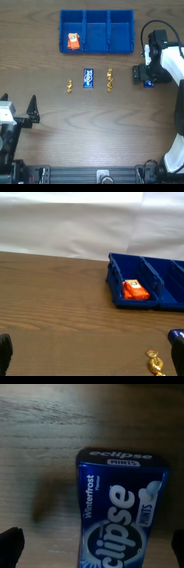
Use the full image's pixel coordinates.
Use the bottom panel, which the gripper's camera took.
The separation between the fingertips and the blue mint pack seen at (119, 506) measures 0.03 m.
